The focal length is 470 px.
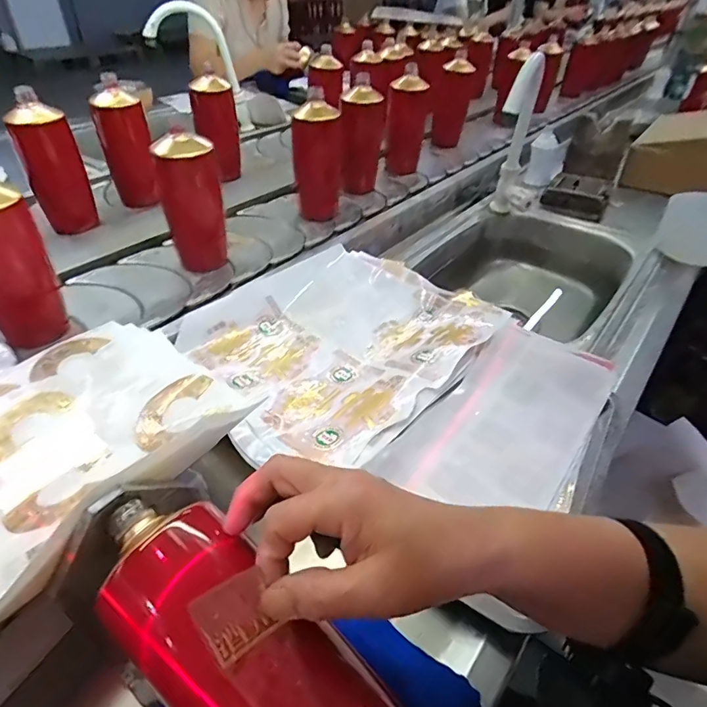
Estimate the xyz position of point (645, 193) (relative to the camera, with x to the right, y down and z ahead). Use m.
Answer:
(0.698, -0.383, 1.114)

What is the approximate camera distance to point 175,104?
1494 millimetres

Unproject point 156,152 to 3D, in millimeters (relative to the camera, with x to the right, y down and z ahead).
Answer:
(-253, -258, 597)

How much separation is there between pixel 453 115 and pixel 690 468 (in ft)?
3.451

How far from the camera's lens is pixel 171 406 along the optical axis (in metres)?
0.426

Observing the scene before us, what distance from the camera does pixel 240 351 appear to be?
586 millimetres

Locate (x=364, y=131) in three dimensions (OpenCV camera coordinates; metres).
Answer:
(0.023, -0.439, 0.918)

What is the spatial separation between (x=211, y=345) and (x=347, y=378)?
0.180 metres

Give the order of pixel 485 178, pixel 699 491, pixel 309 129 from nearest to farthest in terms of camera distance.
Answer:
pixel 309 129, pixel 699 491, pixel 485 178

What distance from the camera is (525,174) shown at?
120.4 cm

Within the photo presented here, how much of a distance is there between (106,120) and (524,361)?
757mm

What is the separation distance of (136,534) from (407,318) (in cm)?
46.2

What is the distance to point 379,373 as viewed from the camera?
1.803ft

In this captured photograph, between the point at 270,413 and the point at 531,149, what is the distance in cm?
99.7

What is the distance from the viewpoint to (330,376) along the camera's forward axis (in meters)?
0.561

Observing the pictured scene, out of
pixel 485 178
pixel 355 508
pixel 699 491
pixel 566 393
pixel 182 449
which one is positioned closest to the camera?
pixel 355 508

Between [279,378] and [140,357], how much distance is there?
151mm

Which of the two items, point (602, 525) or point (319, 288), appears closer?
point (602, 525)

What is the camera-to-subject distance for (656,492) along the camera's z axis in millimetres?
930

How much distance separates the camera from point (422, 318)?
657 mm

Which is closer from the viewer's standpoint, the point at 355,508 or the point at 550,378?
the point at 355,508

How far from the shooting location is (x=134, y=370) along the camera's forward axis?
0.473 meters

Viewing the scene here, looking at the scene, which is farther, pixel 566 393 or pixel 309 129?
pixel 309 129
